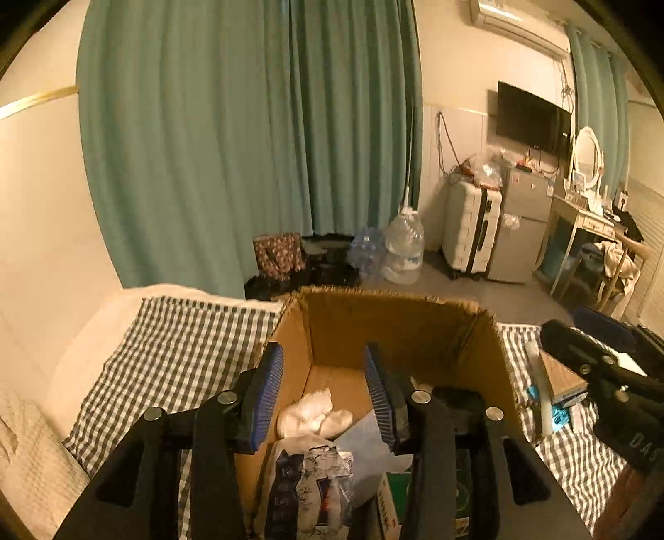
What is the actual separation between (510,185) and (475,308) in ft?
4.760

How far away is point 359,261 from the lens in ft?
5.082

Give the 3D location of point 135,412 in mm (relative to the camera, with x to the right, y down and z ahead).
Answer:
(-288, 198, 283)

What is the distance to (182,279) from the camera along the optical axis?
82.1cm

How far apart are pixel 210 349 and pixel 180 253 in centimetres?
56.0

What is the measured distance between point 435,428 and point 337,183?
6.397 ft

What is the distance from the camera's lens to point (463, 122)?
129.6 cm

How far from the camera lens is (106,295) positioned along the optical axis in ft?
1.497

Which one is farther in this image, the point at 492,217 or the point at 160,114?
the point at 492,217

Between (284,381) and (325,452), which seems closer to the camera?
(325,452)

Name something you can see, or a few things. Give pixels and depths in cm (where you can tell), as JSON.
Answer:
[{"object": "open cardboard box", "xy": [398, 327], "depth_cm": 28.0}, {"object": "checked cloth", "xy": [174, 353], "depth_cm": 37.7}, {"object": "white lace cloth", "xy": [311, 415]}]

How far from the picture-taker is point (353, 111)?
1.506 meters

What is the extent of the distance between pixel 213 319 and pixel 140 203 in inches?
19.06

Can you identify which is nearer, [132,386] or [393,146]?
[132,386]

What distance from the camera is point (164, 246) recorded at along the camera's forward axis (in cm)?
72.4

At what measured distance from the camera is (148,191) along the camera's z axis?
0.609 meters

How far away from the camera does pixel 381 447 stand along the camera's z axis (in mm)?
210

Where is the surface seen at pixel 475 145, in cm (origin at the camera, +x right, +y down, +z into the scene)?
(108.4, -98.5, 135.6)
